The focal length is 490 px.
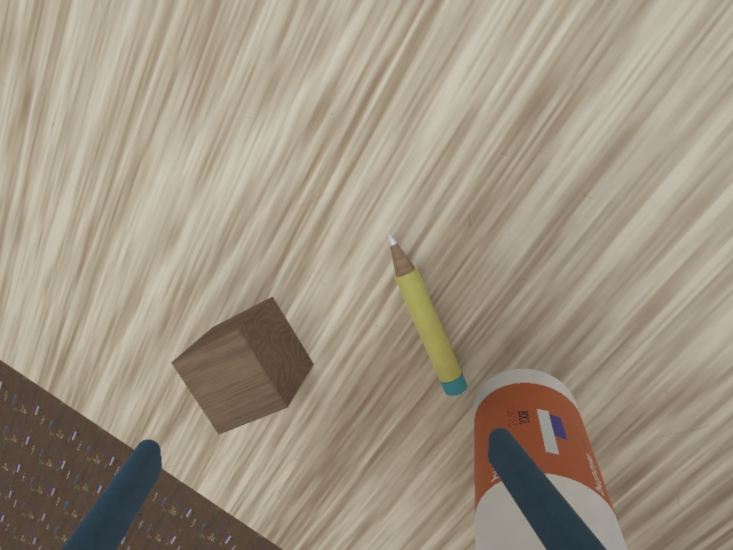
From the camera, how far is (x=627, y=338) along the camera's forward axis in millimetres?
260

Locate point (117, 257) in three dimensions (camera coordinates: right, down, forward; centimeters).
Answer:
(-16.2, -1.1, 30.6)

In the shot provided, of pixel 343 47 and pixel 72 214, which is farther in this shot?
pixel 72 214

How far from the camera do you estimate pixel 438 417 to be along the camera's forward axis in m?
0.296

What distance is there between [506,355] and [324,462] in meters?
0.140

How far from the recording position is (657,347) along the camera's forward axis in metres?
0.259

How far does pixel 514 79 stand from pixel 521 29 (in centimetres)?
2.1

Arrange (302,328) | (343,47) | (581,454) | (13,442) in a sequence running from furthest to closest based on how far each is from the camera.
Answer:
(13,442)
(302,328)
(343,47)
(581,454)

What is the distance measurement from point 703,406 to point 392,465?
17.1 cm

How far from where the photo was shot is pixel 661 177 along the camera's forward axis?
234mm

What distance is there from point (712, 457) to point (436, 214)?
7.54 inches

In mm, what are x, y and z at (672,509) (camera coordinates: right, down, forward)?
(168, 129, 285)

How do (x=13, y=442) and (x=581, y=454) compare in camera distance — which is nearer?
(x=581, y=454)

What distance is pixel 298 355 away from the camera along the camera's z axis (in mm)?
288

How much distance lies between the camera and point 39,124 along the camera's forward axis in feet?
0.941

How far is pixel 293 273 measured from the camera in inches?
11.22

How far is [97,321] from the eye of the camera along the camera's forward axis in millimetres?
326
